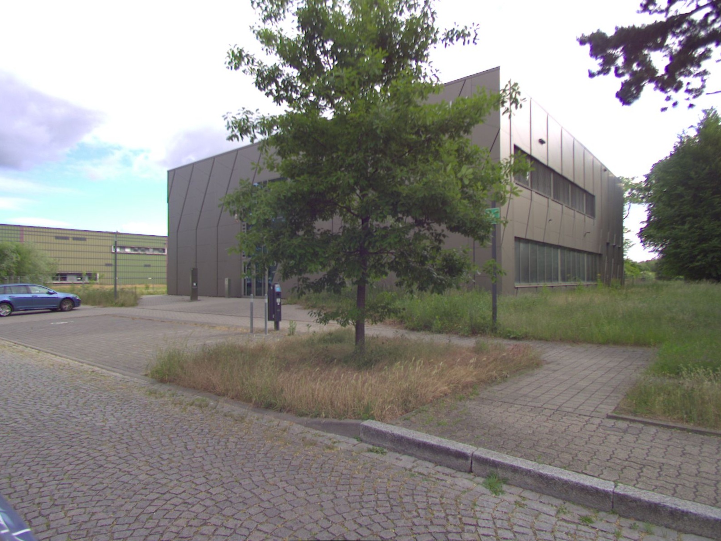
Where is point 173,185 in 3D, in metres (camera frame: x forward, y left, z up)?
(35.38, 14.97, 6.66)

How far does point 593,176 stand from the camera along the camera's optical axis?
3286cm

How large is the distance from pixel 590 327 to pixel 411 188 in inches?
278

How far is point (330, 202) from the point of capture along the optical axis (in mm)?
8388

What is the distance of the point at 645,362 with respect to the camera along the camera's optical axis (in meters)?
7.74

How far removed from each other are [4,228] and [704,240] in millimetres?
92624

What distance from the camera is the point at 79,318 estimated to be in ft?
62.0

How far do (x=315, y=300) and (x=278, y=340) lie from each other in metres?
10.2

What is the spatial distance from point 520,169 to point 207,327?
11113 mm

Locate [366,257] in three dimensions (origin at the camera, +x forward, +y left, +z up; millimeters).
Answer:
(7539, -94, 218)

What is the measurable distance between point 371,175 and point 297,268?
7.48ft

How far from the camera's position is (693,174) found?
4008 cm

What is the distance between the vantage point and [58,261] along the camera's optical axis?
75992 millimetres

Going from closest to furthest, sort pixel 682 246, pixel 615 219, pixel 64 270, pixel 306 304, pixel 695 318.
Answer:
pixel 695 318, pixel 306 304, pixel 615 219, pixel 682 246, pixel 64 270

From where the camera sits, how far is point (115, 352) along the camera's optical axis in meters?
10.2

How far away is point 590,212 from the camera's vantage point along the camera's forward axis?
1281 inches

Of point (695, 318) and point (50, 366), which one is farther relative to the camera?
point (695, 318)

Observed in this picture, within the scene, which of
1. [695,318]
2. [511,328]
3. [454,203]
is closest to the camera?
[454,203]

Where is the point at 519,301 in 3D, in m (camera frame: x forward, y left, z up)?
(16.57, -5.76, -1.08)

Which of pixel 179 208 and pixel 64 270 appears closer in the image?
pixel 179 208

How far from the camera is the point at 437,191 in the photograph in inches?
231

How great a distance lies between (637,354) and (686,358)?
2227 mm

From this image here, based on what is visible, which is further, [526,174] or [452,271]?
[452,271]
